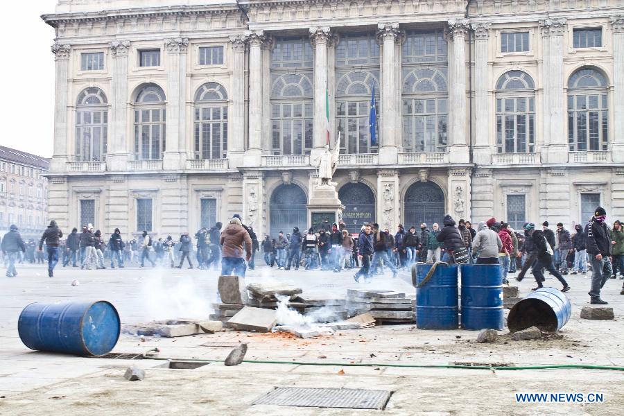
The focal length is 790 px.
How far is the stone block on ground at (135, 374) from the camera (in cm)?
739.8
